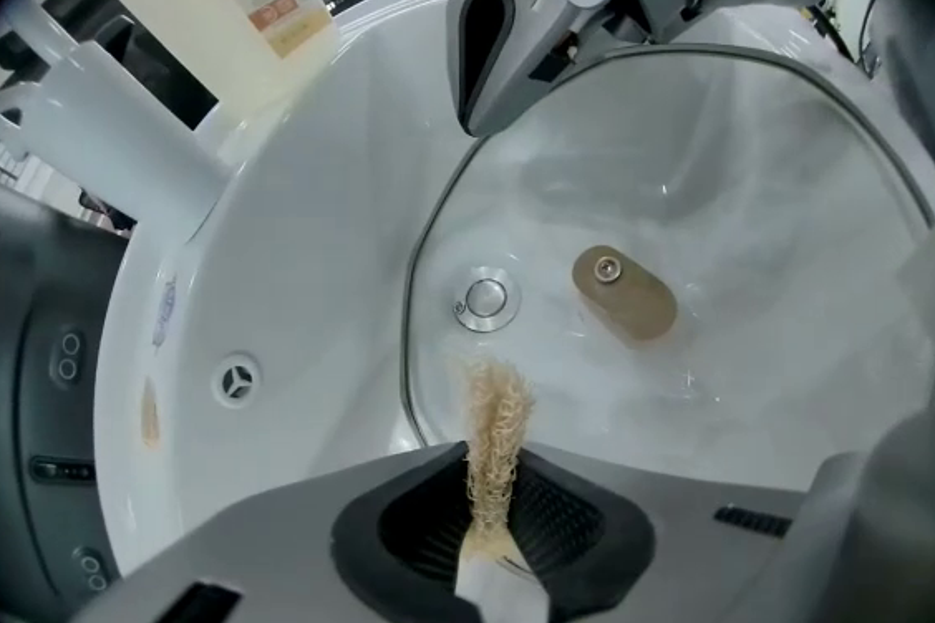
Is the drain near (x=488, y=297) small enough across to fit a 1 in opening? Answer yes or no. No
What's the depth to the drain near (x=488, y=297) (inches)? 8.3
